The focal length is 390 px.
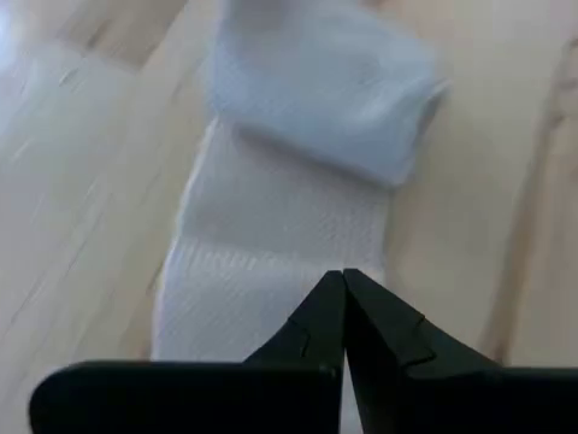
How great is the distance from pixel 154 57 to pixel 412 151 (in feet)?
0.399

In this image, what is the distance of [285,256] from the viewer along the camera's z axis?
146 mm

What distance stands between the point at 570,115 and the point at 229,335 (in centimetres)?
17.7

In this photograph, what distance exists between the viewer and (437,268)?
0.482 ft

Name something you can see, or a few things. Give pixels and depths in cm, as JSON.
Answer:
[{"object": "roll", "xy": [324, 84], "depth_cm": 16.2}]

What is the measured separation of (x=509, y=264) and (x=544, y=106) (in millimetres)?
80

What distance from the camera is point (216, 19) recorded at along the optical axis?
0.185m

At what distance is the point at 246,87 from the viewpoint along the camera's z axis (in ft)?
0.540

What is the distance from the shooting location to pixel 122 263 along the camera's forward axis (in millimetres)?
145

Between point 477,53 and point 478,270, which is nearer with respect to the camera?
point 478,270

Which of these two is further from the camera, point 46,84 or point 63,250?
point 46,84

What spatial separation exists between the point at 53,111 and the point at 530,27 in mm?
227

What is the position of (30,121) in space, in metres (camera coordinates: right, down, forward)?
(-0.107, -0.040, 0.164)

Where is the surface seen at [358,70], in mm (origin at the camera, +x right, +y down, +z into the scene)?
(29, -62, 164)

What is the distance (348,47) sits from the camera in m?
0.167

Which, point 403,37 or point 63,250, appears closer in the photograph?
point 63,250

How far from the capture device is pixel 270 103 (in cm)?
16.2

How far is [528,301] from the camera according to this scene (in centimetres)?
14.3
